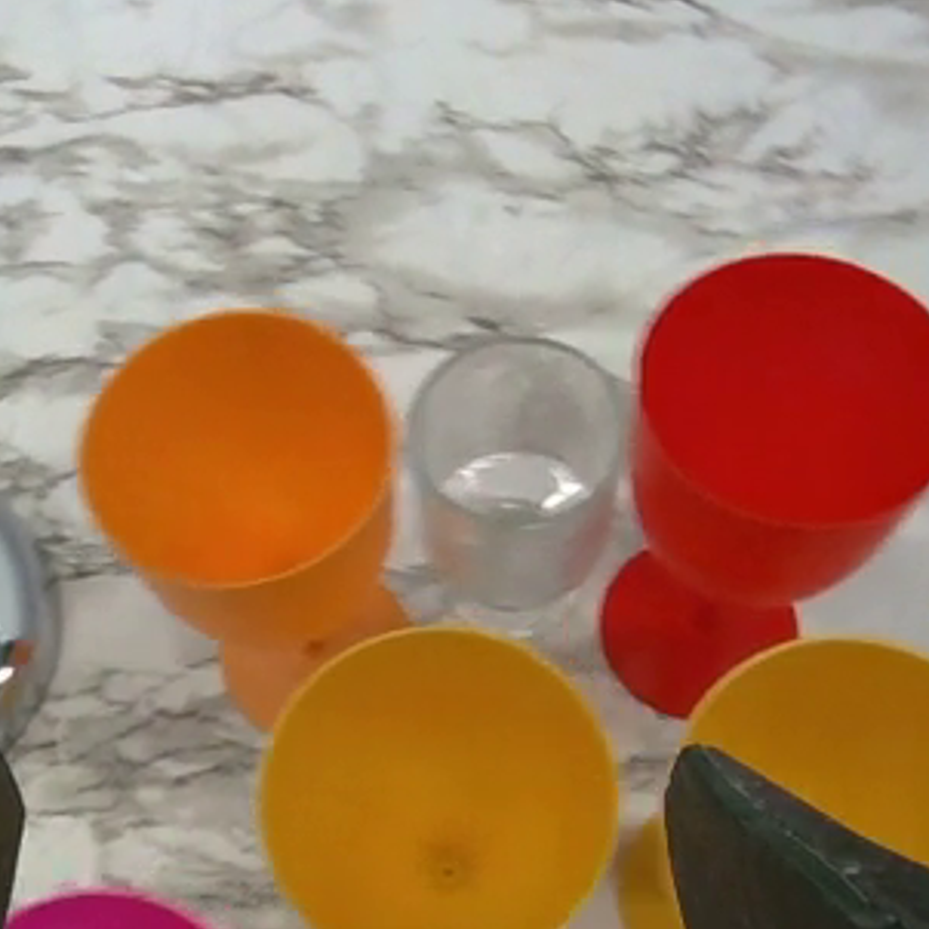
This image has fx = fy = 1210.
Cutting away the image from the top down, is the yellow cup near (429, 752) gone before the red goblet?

no

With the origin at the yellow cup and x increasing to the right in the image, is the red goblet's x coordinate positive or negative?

positive

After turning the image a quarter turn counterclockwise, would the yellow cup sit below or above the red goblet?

below

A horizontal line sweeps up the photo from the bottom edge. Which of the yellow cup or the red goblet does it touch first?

the yellow cup

